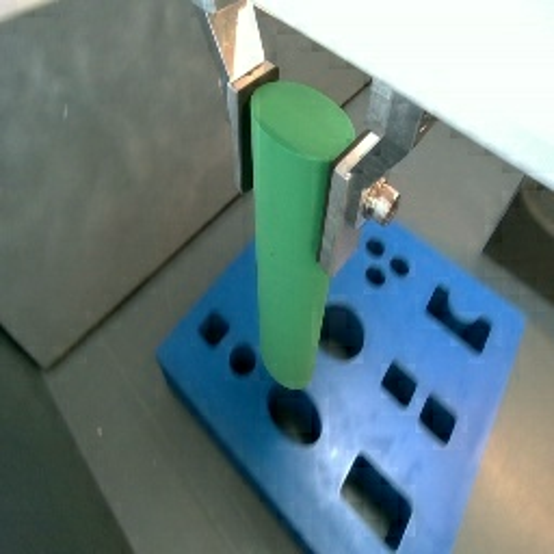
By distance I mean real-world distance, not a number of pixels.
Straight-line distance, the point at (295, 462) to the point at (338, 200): 166 mm.
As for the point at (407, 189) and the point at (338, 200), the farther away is the point at (407, 189).
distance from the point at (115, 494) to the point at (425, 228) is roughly 382 mm
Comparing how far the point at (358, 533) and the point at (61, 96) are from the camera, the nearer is the point at (358, 533).
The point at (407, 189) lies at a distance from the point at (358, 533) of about 328 mm.
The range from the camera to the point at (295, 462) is 236 mm.
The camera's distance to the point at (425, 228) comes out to 406 mm.
